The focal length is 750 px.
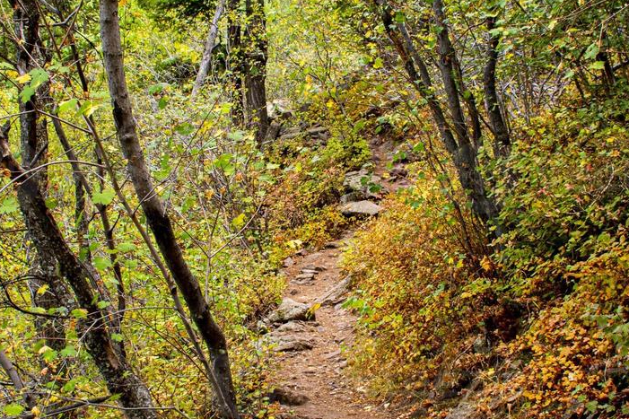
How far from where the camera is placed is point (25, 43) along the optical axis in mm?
5410

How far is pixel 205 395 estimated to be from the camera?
7.27 metres

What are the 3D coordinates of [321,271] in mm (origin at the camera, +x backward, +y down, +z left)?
(-13746, 1135, -128)

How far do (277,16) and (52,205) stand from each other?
13.8 m

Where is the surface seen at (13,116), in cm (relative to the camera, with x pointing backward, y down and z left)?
(-403, -50, 163)

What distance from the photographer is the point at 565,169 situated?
695 centimetres

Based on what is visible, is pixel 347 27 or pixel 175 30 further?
pixel 175 30

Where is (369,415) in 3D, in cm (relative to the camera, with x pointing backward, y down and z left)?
(-850, 234, -62)

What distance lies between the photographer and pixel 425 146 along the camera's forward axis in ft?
28.8

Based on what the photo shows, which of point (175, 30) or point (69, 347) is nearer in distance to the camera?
point (69, 347)

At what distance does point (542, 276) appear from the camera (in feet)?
23.2

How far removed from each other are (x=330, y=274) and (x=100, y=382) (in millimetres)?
7228

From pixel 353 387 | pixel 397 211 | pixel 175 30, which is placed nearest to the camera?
pixel 353 387

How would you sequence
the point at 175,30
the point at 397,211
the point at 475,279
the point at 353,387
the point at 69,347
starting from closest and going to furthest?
1. the point at 69,347
2. the point at 475,279
3. the point at 353,387
4. the point at 397,211
5. the point at 175,30

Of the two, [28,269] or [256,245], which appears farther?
[256,245]

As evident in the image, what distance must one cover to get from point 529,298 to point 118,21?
477 cm

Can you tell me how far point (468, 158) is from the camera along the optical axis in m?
8.20

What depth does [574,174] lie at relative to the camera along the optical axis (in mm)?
6867

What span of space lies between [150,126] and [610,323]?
5753 mm

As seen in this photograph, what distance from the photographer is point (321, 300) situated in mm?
12169

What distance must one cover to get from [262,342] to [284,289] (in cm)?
442

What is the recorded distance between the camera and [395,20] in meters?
7.83

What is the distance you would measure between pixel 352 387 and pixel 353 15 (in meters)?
4.70
